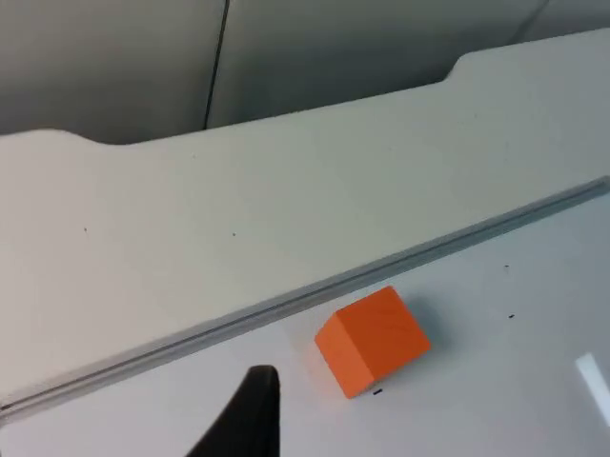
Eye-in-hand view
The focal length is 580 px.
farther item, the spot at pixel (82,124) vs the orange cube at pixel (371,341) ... the spot at pixel (82,124)
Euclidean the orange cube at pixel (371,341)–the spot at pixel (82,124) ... 33 centimetres
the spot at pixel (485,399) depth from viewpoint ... 43 centimetres
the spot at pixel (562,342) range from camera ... 48 centimetres
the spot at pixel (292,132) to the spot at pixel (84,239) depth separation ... 11 centimetres
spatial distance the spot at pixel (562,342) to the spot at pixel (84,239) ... 38 centimetres
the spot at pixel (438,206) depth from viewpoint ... 53 centimetres
